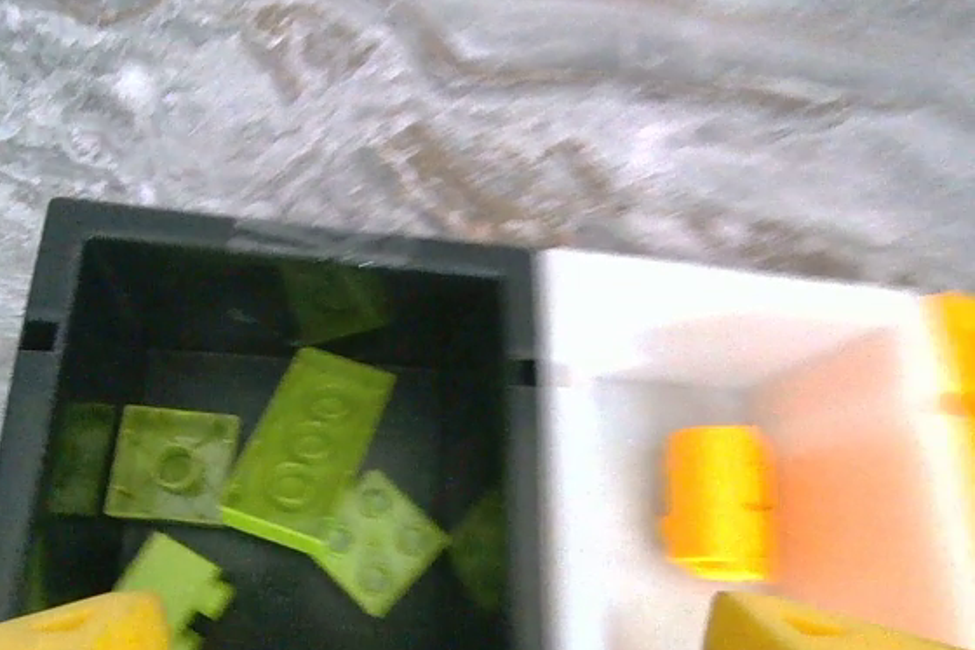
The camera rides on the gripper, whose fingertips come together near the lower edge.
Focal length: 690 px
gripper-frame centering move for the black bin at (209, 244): Left: 5 centimetres / up: 3 centimetres.
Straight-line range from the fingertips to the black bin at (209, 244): 11 centimetres.
